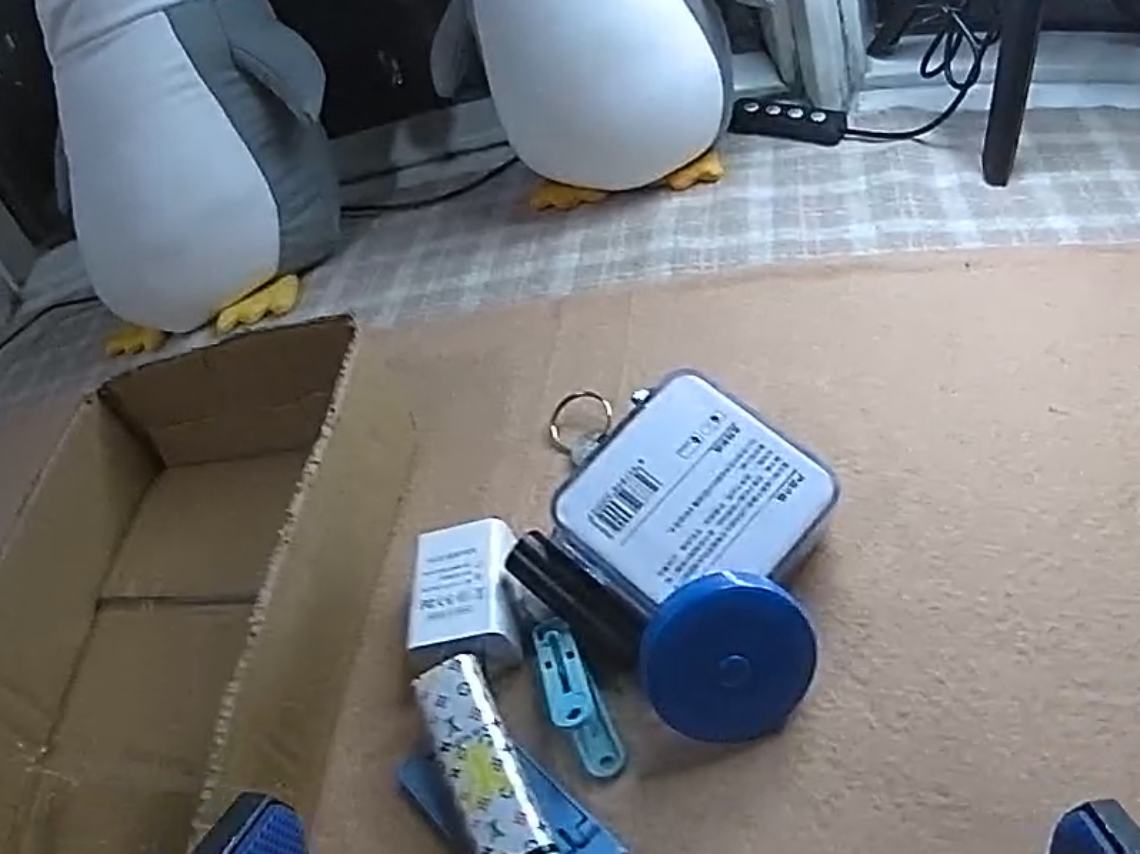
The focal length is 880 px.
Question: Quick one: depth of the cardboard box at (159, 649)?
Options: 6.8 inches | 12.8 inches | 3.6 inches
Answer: 12.8 inches

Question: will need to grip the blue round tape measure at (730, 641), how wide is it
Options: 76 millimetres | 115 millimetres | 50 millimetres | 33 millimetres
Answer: 50 millimetres

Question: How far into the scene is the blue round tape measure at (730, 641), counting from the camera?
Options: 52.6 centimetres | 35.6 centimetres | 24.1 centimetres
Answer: 24.1 centimetres

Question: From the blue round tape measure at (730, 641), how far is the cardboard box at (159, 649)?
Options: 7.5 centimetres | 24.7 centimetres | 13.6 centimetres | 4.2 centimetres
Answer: 24.7 centimetres

